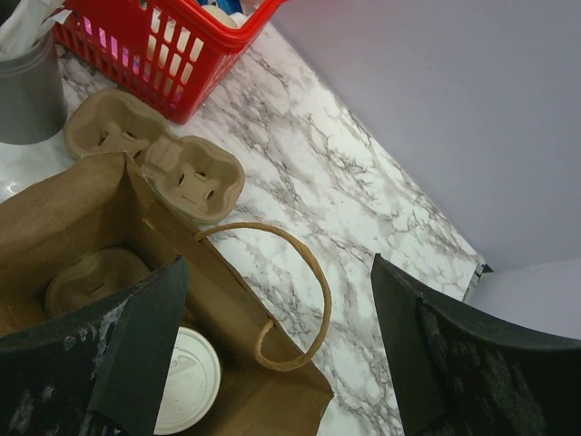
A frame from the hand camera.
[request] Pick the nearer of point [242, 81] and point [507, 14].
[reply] Measured from the camera, the closer of point [242, 81] and point [507, 14] is point [507, 14].
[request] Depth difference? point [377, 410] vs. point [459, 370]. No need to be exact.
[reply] Relative to the camera, point [377, 410] is deeper than point [459, 370] by 0.48 metres.
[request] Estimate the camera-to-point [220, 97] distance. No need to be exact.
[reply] The distance from the camera to point [220, 97] is 0.58 metres.
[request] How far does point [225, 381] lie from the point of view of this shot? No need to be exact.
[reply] Measured from the camera, point [225, 381] is 0.40 metres away.
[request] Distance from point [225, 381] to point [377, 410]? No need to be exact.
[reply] Point [377, 410] and point [225, 381] are 0.28 metres apart.
